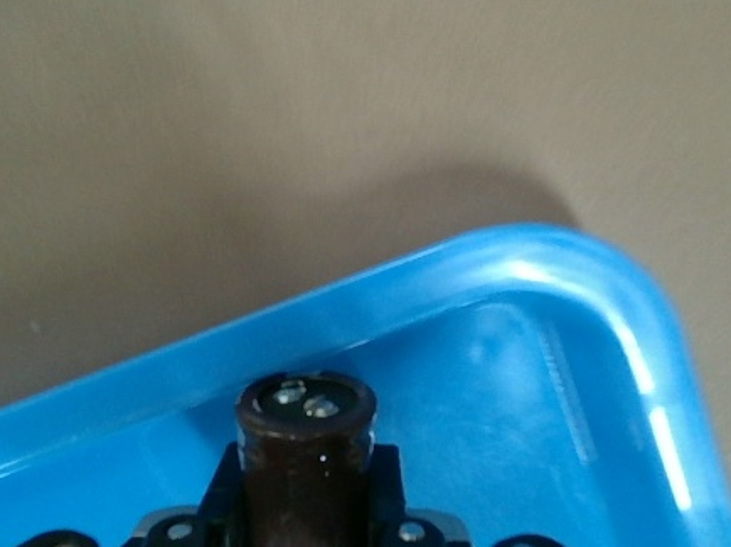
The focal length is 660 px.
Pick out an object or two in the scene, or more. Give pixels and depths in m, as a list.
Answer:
- electrolytic capacitor [300,502]: 0.128 m

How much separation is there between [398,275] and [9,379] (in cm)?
11.2

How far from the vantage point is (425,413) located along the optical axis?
175 millimetres

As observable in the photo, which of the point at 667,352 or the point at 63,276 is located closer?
the point at 667,352

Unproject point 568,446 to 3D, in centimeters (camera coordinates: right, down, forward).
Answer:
(5.5, 4.7, 17.8)

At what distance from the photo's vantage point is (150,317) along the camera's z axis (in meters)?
0.17

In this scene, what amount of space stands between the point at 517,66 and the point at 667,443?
92mm

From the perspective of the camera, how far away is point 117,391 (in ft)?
0.47

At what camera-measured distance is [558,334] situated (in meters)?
0.16

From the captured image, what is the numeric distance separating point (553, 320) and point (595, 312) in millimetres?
20

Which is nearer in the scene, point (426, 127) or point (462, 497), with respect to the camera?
point (426, 127)

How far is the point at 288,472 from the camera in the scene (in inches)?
4.97

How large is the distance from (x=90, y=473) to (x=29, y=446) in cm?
3.5

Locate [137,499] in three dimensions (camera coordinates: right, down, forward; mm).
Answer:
(-63, 63, 181)

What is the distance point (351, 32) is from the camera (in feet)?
0.50

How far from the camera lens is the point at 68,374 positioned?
173 mm

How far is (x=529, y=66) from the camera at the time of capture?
153 mm

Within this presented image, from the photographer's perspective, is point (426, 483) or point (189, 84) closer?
point (189, 84)
